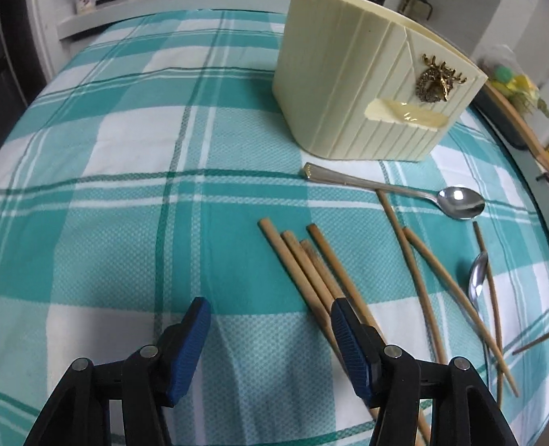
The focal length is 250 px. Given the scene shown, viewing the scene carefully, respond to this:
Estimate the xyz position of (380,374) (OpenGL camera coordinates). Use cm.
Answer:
(3.5, -4.9, -6.5)

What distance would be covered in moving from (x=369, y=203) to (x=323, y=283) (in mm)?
78

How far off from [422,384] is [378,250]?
0.351ft

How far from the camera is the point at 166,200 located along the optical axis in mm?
150

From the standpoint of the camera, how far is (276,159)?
0.184 meters

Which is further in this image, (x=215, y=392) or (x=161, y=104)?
(x=161, y=104)

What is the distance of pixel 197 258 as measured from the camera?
0.135 m

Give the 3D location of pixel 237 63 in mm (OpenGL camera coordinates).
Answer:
(-43, 195, -256)

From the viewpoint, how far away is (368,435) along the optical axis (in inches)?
3.85

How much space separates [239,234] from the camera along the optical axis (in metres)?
0.147

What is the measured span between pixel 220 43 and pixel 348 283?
0.354 m

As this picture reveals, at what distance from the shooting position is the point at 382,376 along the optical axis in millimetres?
65

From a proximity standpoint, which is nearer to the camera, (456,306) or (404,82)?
(404,82)

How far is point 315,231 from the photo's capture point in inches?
6.13

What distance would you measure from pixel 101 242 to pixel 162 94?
0.160 m

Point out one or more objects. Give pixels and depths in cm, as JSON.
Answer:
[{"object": "loose wooden chopsticks", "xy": [313, 270], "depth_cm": 14.1}, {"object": "teal-and-white checked tablecloth", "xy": [110, 222], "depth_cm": 13.5}, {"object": "holder", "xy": [368, 89], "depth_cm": 13.4}]

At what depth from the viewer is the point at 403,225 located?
0.578 feet
